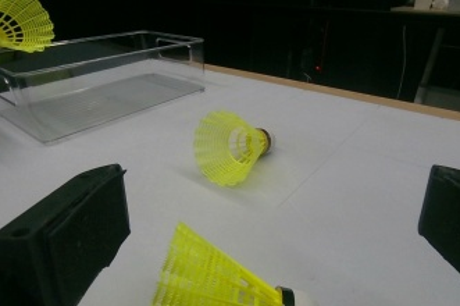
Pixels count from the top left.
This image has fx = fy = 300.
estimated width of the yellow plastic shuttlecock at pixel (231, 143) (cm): 6.1
